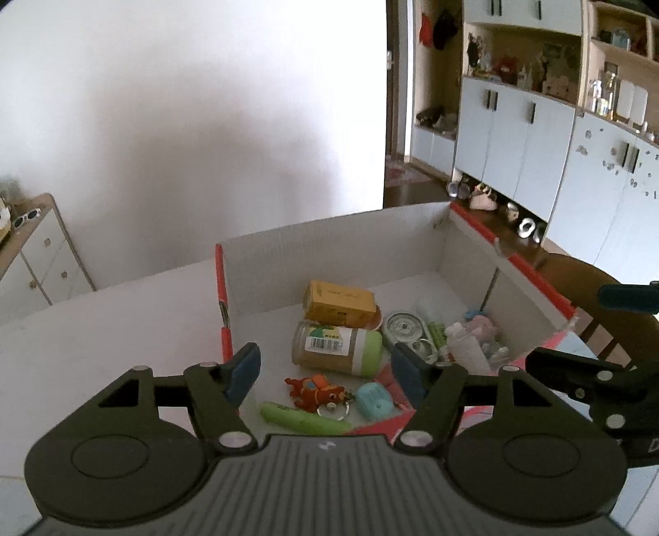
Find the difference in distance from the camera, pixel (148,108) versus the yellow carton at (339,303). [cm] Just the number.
43.7
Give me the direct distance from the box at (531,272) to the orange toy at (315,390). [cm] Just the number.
22.6
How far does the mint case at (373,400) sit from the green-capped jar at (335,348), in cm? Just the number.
5.7
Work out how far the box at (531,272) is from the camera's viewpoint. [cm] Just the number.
23.9
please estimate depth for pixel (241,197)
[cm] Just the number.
105.5
